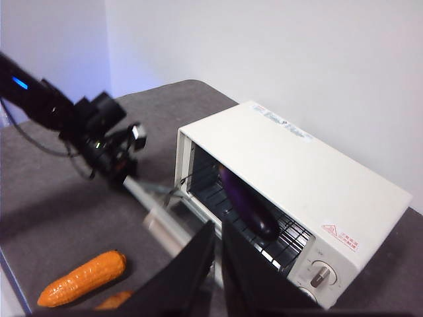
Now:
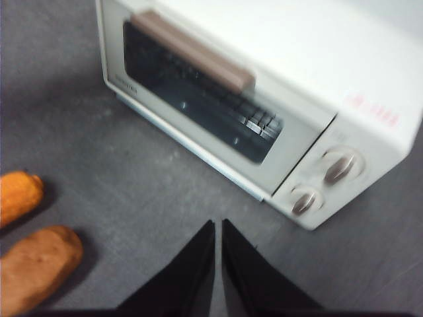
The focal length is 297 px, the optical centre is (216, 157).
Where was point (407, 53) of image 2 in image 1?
[379, 197]
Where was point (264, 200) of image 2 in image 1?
hidden
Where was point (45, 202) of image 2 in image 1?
[125, 274]
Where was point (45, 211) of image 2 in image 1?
[124, 280]
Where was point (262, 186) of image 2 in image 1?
hidden
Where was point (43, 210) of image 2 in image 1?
[123, 279]
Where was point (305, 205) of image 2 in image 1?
hidden
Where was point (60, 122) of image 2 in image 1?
[142, 218]
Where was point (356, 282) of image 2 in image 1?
out of view
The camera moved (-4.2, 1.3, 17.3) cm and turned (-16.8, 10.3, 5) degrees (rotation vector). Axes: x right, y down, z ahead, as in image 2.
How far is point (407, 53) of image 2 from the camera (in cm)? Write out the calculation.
Match in image 1: (379, 197)
Lens distortion: small
Corrected for the turn = (379, 197) rotated by (16.8, -10.3, -5) degrees = (315, 98)
Parallax in x = 315 - 407 = -92 px
Pixels from centre = 315 - 216 = 99 px
Depth = (focal length * move right - pixels from centre * move ahead) / parallax = (297 * (-4.2) - 99 * 17.3) / (-92) = (-1247.4 - 1712.7) / (-92) = -2960.1 / (-92) = 32.2 cm
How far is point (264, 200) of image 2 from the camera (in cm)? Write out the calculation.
Match in image 1: hidden, so can't triangulate
Depth by eye: about 41.4 cm
